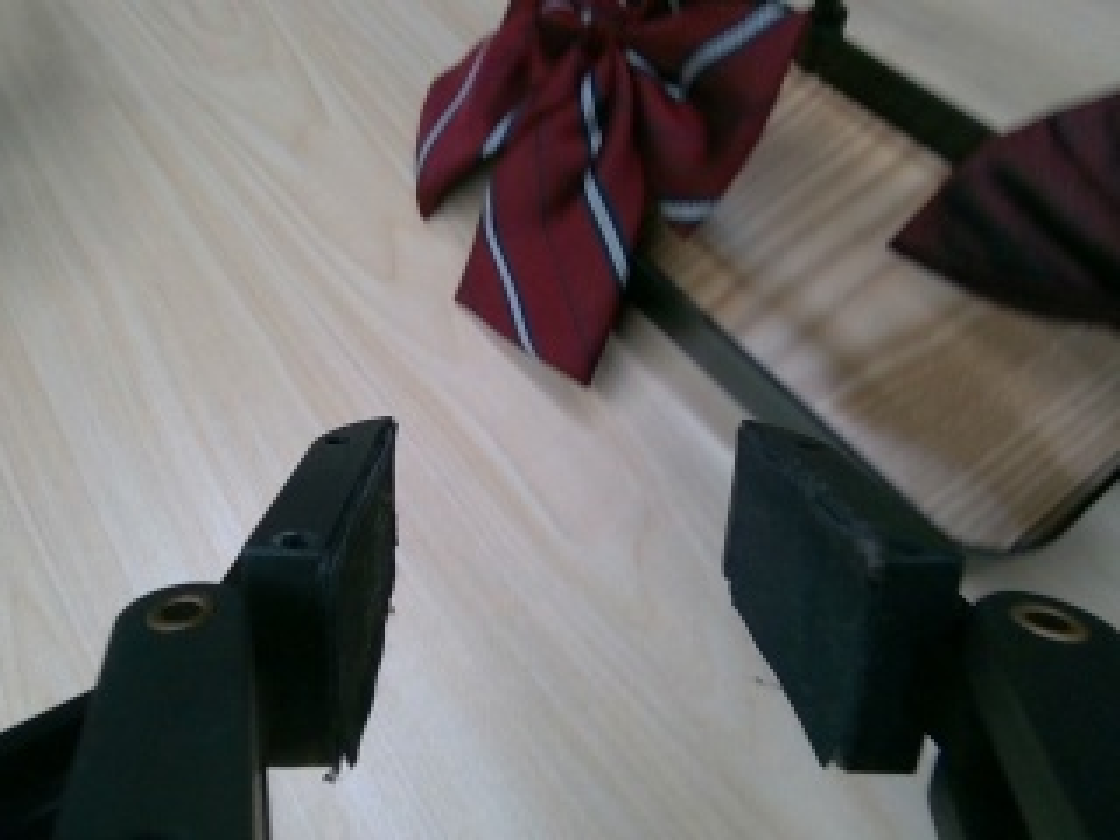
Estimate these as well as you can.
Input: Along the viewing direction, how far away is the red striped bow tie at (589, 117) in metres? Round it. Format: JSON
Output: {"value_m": 0.22}
